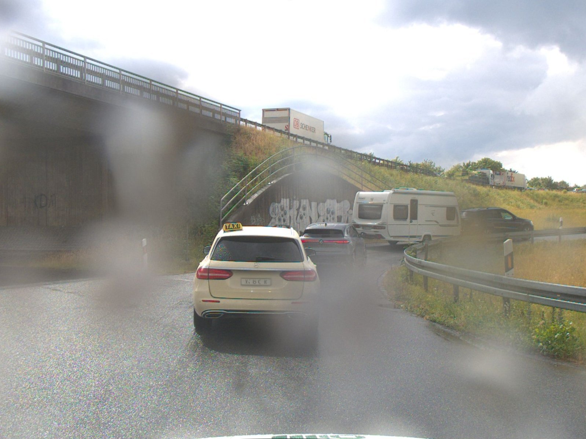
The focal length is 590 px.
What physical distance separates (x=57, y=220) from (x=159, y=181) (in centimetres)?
964

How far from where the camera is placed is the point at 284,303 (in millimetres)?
7692

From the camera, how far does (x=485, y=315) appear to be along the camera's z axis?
920 cm

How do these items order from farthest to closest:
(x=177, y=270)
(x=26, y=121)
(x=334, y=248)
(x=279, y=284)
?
(x=26, y=121) > (x=177, y=270) > (x=334, y=248) > (x=279, y=284)

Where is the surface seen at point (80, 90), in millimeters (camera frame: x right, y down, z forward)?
(-8281, -4804, 22912)

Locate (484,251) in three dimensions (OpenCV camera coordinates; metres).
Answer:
(8.11, 1.27, 25.15)

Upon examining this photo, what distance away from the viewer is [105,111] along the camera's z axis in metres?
25.2

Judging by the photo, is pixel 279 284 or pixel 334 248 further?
pixel 334 248

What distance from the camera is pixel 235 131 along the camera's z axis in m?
34.5

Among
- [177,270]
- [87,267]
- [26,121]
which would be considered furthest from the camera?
[26,121]

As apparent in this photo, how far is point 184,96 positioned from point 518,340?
82.4ft

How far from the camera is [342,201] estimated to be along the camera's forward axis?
3250 cm

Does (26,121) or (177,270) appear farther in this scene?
(26,121)

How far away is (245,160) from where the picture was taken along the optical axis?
30.4 m

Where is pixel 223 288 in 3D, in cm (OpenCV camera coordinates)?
(-90, 87, 776)

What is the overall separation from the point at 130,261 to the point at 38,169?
10.5m

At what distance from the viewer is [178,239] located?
2530cm

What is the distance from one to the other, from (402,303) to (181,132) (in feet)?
68.3

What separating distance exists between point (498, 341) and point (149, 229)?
19.7 m

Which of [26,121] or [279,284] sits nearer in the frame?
[279,284]

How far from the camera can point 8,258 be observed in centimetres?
2715

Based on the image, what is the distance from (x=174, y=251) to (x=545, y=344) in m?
18.4

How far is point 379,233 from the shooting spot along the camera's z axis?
88.1 feet
